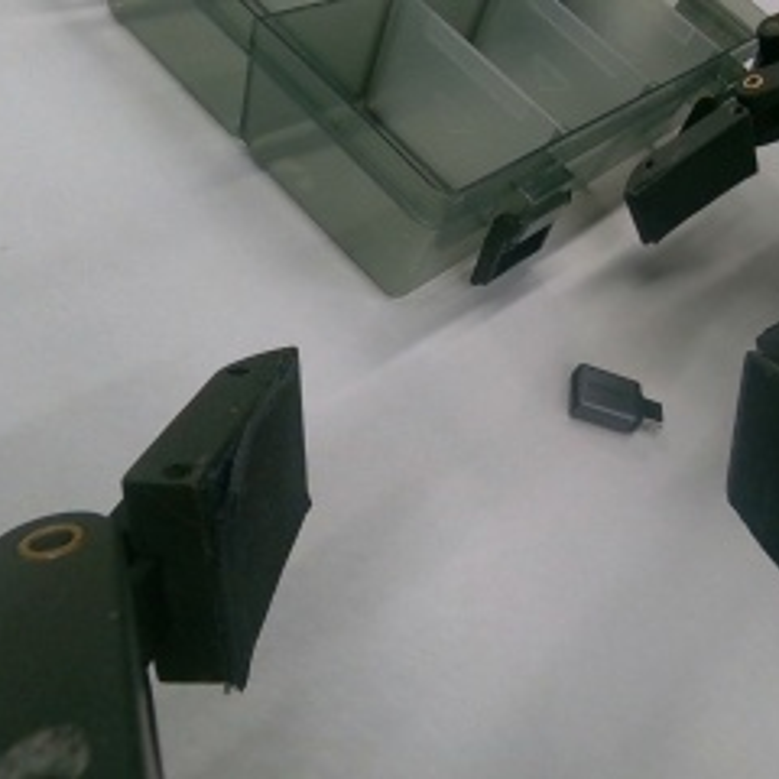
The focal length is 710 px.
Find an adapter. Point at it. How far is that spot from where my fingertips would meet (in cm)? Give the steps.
Where the fingertips would meet: pixel (510, 402), depth ≈ 11.2 cm
Adapter: pixel (611, 400), depth ≈ 18.8 cm
Ahead = object depth − fingertip depth = 18.8 − 11.2 = 7.6 cm
Right of the fingertips ≈ 3.4 cm
Down from the fingertips ≈ 0.1 cm
Total distance = √(ahead² + right² + down²) = √(7.6² + 3.4² + 0.1²) = 8.3 cm
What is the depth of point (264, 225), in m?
0.186
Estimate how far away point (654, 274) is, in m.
0.233
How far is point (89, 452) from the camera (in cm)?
14.2
